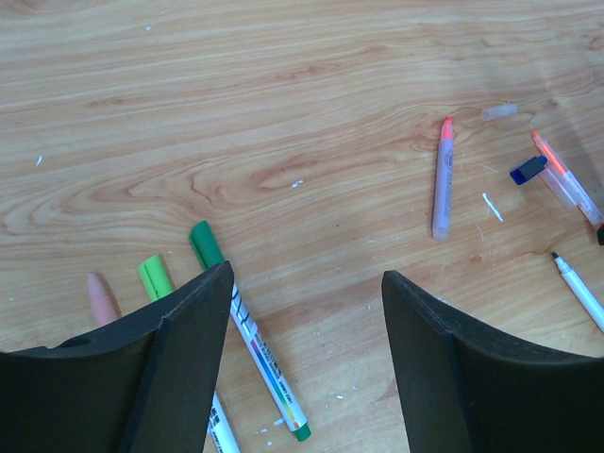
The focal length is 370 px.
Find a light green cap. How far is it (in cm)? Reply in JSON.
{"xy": [157, 278], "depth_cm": 21.4}
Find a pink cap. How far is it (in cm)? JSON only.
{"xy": [100, 297], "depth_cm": 20.7}
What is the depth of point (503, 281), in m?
0.272
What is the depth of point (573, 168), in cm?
31.8
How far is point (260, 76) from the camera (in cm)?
28.1
